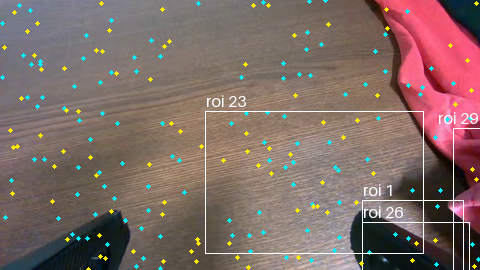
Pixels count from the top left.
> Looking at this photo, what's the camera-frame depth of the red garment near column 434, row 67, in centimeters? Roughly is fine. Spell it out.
twenty-five centimetres
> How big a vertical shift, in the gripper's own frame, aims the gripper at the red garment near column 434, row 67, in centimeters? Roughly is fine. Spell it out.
three centimetres up
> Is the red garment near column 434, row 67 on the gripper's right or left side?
right
